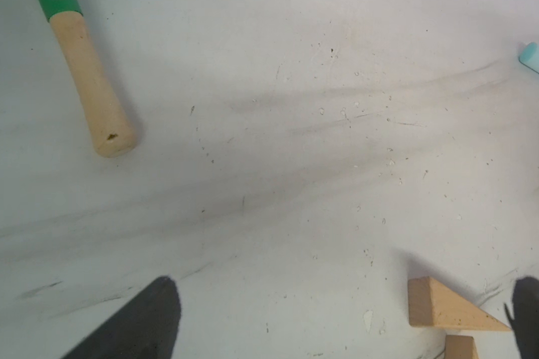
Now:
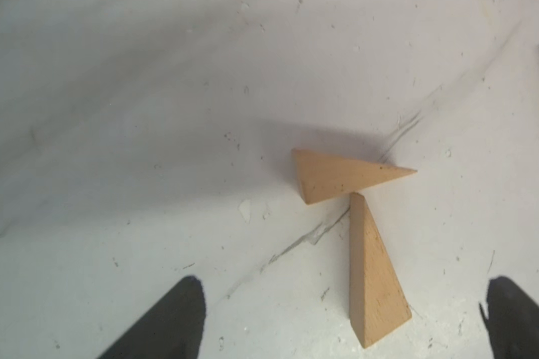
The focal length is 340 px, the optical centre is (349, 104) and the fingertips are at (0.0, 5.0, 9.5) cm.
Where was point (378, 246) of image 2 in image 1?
out of view
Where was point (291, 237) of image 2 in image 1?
out of view
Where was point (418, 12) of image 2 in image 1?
[502, 206]
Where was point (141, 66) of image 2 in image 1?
[321, 179]
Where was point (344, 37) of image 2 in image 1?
[452, 206]
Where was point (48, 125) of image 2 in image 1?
[255, 199]
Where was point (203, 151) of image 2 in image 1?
[347, 258]
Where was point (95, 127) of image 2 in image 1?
[283, 211]
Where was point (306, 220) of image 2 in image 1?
[410, 348]
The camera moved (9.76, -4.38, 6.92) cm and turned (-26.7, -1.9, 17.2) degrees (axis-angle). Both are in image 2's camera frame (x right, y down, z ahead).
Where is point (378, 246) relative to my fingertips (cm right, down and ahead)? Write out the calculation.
In image 1: out of view, so can't triangulate
Estimated depth ≈ 16.8 cm
Right of the camera ≈ 1.4 cm
Down from the camera ≈ 6.6 cm
From the fingertips = (right, down, depth) − fingertips = (1.4, 6.6, 16.8) − (0.0, 5.0, 9.5) = (1.4, 1.6, 7.3) cm
Would closing now pinch that exact spot? no
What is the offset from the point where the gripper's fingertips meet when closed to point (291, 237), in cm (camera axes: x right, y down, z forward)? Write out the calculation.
In image 1: out of view, so can't triangulate
Estimated depth ≈ 18.7 cm
Right of the camera ≈ -3.2 cm
Down from the camera ≈ 6.8 cm
From the fingertips = (right, down, depth) − fingertips = (-3.2, 6.8, 18.7) − (0.0, 5.0, 9.5) = (-3.2, 1.8, 9.2) cm
Would closing now pinch that exact spot? no
